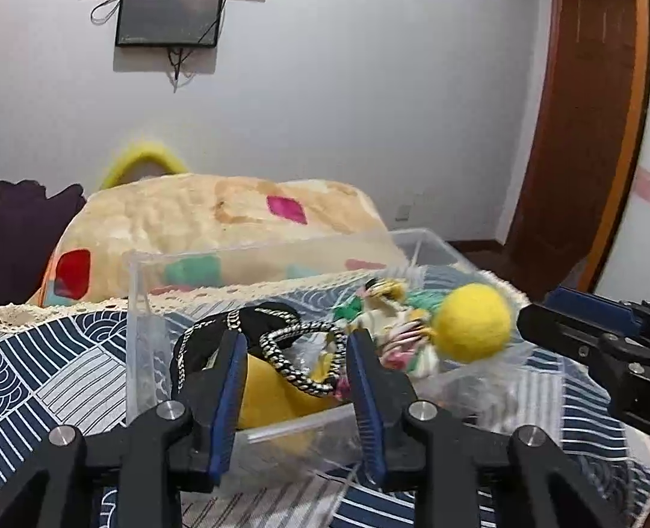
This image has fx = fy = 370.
Can you estimate how far the folded cream blanket near (225, 214) is from the point at (444, 156)? Answer in a sentence. The straight-line distance between the point at (444, 156) and the folded cream blanket near (225, 214) is 153.2 centimetres.
Depth estimate for the yellow felt ball near (475, 322), please. Answer in a sentence. Along the camera's viewing axis, the yellow felt ball near (475, 322) is 19.3 centimetres out.
Can you tell me which is farther away, the folded cream blanket near (225, 214) or the wooden door near (581, 99)? Answer in a sentence. Of the folded cream blanket near (225, 214) and the wooden door near (581, 99), the one farther from the camera is the wooden door.
what depth is the point at (470, 299) at
Answer in a sentence. The point at (470, 299) is at a depth of 20.2 centimetres.
How far from the camera would you say the point at (238, 459) is? Answer in a sentence. The point at (238, 459) has a depth from the camera of 14.4 centimetres.
Need depth of the point at (444, 156) from the camera. Answer in a sentence. In this image, the depth of the point at (444, 156) is roughly 188.2 centimetres.
The point at (198, 287): more than 20 centimetres from the lens or not? True or false? True.
how much further back is the point at (440, 163) compared to the point at (70, 117)
Answer in a sentence. The depth of the point at (440, 163) exceeds that of the point at (70, 117) by 77.8 centimetres.
